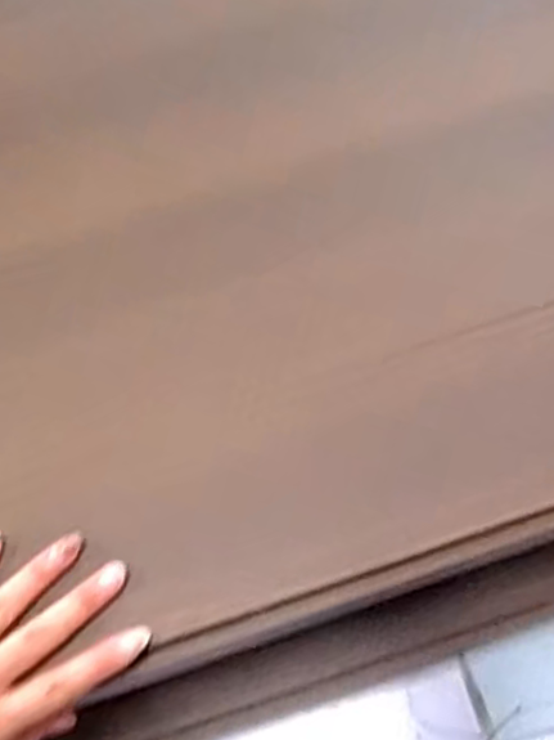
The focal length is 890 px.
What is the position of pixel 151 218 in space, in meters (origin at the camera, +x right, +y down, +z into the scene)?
(-0.074, -0.089, 0.556)

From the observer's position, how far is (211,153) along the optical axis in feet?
1.87

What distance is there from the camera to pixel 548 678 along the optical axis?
618 mm

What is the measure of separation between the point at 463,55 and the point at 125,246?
0.818 feet

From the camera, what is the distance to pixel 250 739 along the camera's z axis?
63.5cm

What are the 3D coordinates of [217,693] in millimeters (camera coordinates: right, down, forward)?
(-38, 209, 564)

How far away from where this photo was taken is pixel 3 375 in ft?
1.71

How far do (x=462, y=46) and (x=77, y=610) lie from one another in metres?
0.42

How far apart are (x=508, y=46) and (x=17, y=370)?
0.37 m

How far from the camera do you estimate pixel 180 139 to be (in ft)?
1.87

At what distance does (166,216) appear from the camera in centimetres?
55.7

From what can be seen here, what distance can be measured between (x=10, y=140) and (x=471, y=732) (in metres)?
0.50

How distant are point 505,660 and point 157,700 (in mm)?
253

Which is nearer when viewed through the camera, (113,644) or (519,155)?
(113,644)

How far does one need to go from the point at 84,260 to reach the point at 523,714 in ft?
1.40

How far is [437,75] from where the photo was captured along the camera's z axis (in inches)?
23.24

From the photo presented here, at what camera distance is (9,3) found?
585 mm

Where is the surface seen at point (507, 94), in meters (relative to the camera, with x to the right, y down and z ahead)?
(0.148, -0.174, 0.582)

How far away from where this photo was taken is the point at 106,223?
1.815 ft
